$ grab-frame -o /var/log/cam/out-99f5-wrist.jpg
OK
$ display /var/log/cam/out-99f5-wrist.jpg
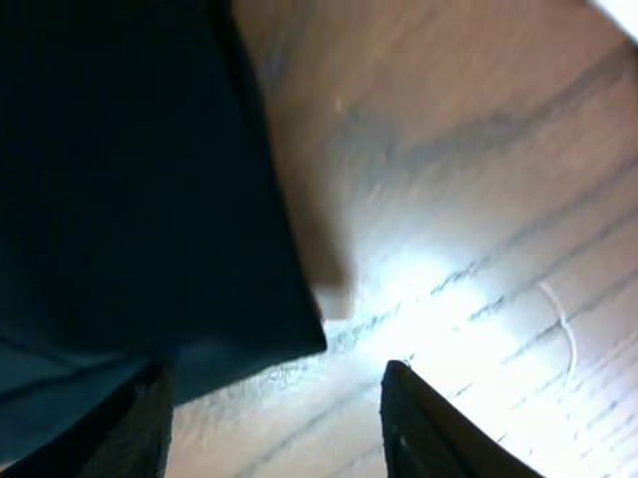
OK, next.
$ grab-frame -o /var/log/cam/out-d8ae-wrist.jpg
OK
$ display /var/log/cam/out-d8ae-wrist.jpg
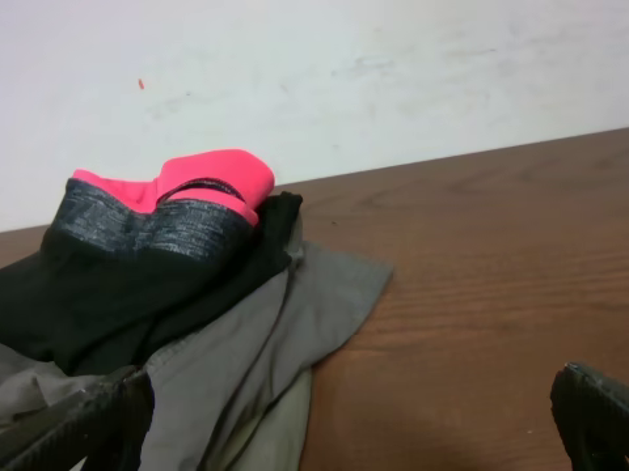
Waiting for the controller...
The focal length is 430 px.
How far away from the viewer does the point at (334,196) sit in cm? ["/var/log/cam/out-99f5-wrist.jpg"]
10.1
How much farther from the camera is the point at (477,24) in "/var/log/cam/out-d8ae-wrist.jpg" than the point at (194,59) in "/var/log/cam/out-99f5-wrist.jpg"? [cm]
43.7
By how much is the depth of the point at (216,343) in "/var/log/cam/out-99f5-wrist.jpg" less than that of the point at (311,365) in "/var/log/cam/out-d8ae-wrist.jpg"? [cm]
19.7
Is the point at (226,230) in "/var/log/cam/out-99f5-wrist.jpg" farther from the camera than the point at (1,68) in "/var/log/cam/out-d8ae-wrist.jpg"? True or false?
False
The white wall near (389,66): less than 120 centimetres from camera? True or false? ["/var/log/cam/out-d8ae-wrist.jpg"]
True
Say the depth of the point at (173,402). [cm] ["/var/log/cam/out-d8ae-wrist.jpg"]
22.0
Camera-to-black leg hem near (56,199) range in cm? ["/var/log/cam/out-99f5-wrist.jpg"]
9.3
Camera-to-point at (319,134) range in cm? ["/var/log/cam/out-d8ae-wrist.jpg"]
59.2
